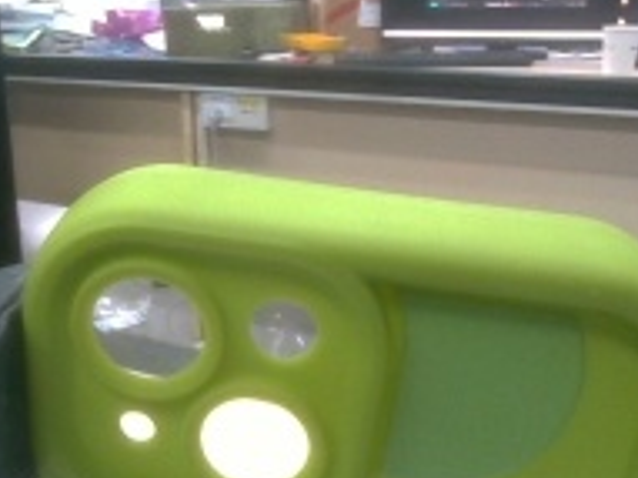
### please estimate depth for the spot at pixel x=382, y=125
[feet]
About 5.2 ft from the camera.

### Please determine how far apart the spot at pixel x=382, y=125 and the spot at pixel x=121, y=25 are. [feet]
~2.6 ft

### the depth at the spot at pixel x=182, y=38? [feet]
I'd estimate 5.8 ft.

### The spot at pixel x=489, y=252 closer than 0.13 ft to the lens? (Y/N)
N

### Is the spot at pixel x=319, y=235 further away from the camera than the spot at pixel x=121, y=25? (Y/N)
N

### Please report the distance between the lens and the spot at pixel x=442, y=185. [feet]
It's 5.2 ft away.

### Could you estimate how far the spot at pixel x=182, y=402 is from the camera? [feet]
It's 0.3 ft away.

